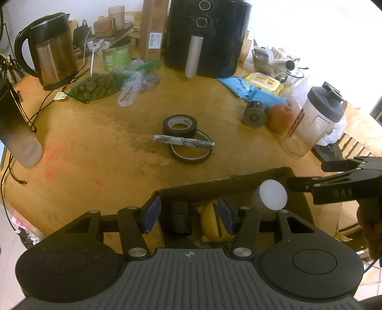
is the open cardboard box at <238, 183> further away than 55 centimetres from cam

No.

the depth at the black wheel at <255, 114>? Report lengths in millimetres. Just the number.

399

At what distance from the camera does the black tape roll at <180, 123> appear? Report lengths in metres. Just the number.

0.394

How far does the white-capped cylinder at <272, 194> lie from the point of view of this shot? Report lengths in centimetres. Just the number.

24.9

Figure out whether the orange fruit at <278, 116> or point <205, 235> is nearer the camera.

point <205, 235>

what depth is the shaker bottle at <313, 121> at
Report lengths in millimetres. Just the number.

295

